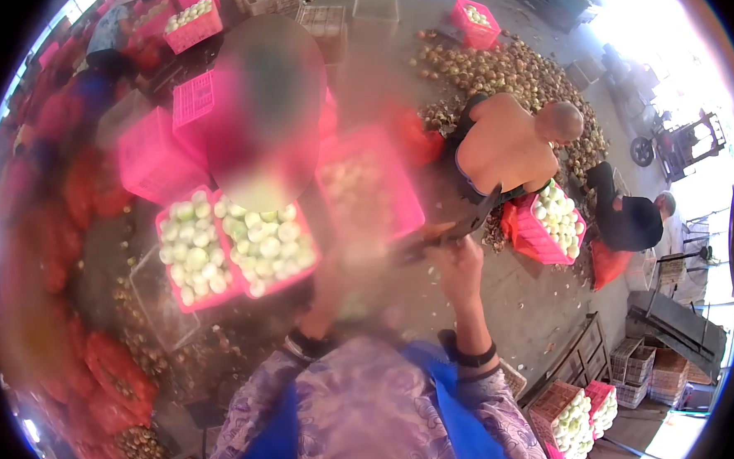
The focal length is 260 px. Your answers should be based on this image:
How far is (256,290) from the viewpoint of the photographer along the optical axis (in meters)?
0.909

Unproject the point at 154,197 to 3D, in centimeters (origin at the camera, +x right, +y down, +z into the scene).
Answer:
(-122.1, -19.8, 107.9)

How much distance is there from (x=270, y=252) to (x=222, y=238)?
26.1 centimetres

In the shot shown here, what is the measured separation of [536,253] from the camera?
1.347 meters

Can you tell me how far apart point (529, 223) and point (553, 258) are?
10.98 inches

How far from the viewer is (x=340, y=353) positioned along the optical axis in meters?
0.417

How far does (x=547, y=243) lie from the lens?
1.270 m

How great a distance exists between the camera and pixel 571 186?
4.867 feet

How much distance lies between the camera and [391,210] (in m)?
1.219

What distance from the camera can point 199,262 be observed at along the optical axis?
897mm

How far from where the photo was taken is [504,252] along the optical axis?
140.9cm

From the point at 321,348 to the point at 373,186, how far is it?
94.0 centimetres

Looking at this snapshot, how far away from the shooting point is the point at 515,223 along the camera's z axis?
1354 millimetres

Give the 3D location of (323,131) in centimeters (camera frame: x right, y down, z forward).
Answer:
(-22.6, -52.1, 127.6)

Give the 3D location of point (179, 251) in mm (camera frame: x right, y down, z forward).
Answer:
(-841, 92, 915)
